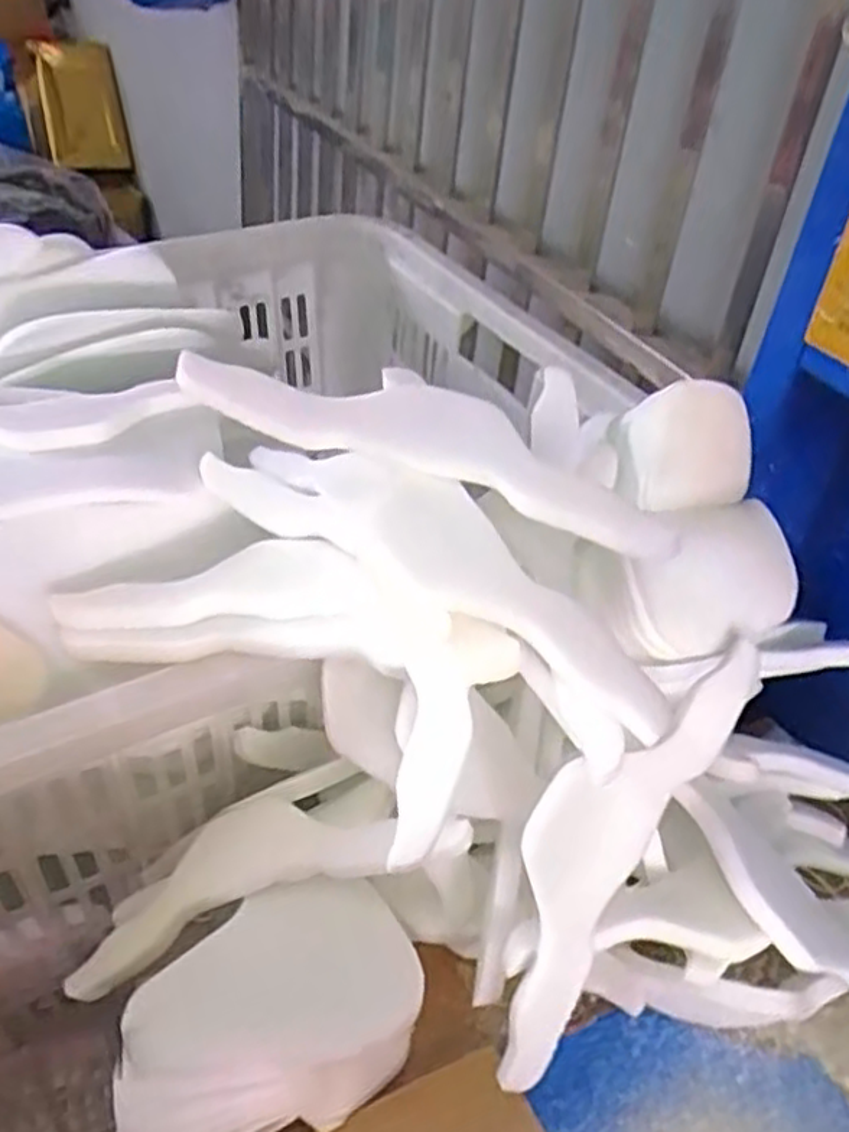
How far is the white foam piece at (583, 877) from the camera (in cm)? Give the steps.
Endpoints: (747, 640), (499, 1083)
Real size ~ 24.6 cm
Size in the image = sqrt((747 - 499)**2 + (1083 - 640)**2) = 508 px
Focal length ~ 890 px
Distance from the camera = focal length * real size / size in the image = 890 * 24.6 / 508 = 43.1 cm
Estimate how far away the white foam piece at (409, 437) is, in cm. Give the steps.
Endpoints: (176, 371), (674, 535)
Real size ~ 26.4 cm
Size in the image = sqrt((674 - 176)**2 + (535 - 371)**2) = 524 px
Distance from the camera = focal length * real size / size in the image = 890 * 26.4 / 524 = 44.8 cm
